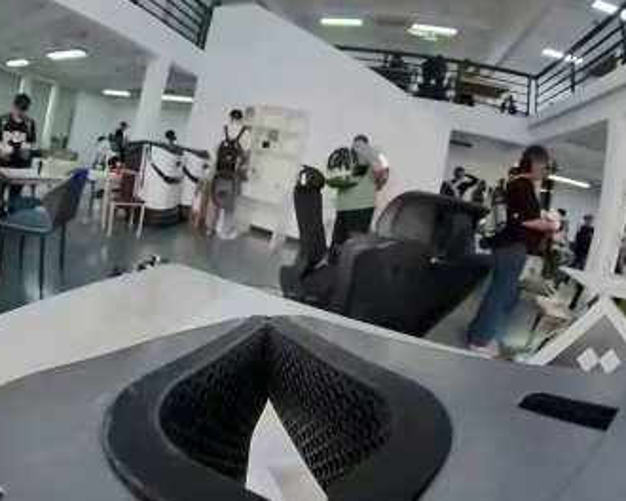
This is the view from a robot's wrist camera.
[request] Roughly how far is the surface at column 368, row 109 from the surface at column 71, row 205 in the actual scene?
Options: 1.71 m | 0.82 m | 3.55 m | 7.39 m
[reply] 3.55 m
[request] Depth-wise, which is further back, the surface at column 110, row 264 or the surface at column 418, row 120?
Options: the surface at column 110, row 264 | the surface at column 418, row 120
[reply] the surface at column 418, row 120
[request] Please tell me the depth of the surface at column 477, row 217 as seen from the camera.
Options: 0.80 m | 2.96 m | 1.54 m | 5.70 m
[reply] 0.80 m
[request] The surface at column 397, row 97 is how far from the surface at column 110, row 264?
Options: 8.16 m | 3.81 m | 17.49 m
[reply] 3.81 m
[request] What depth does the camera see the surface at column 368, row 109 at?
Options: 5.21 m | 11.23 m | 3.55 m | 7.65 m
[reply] 3.55 m
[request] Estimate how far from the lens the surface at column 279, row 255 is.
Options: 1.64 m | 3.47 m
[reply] 3.47 m
